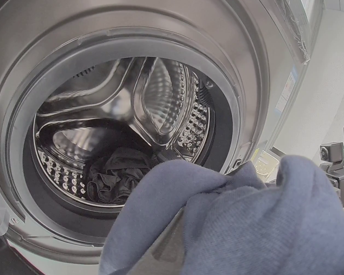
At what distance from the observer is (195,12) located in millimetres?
97

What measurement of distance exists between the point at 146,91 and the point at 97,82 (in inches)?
5.77

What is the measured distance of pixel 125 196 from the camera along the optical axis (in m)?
0.304

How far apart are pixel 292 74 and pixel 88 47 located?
0.339 meters

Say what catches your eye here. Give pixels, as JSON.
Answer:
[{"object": "blue garment", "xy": [273, 236]}]

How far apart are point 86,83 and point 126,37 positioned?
303 mm

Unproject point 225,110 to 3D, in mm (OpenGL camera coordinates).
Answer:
(75, 40, -193)

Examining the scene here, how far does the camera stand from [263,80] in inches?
6.97

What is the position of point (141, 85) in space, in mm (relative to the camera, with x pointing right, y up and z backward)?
(-90, 146, -394)

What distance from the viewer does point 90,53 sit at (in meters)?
0.083

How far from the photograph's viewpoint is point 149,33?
0.301ft

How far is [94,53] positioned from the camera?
0.084 meters

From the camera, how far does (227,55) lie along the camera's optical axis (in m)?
0.134

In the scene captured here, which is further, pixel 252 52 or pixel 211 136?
pixel 211 136

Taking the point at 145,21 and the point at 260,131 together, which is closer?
the point at 145,21

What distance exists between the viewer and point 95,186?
301 millimetres

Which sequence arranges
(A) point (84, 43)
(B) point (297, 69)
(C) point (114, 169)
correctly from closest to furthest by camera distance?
1. (A) point (84, 43)
2. (B) point (297, 69)
3. (C) point (114, 169)

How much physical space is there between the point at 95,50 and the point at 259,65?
194mm
